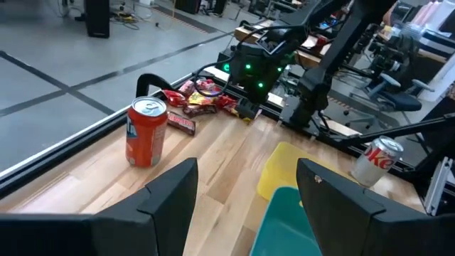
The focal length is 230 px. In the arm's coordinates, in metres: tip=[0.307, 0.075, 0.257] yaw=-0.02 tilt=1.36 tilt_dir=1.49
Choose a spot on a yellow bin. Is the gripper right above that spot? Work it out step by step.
Yellow bin: at (280, 168)
Going straight down, the gripper lands: below the image
Offset right in the image ≈ 0.159 m
Offset up in the image ≈ 0.280 m
Image right, in the arm's axes = (cos(yaw), sin(yaw)) = (cos(-0.02), sin(-0.02)) = (1.000, -0.020)
Image up, in the arm's axes = (-sin(yaw), cos(yaw)) = (0.020, 1.000)
Move = offset right * image right + offset up * image up = 0.159 * (1.000, -0.020) + 0.280 * (0.020, 1.000) = (0.165, 0.277) m
Goal = tip + move = (0.307, 0.075) + (0.165, 0.277) = (0.472, 0.352) m
Distance to move = sqrt(0.165^2 + 0.277^2) = 0.322 m
Lined up (within 0.02 m)? 0.322 >= 0.02, so no
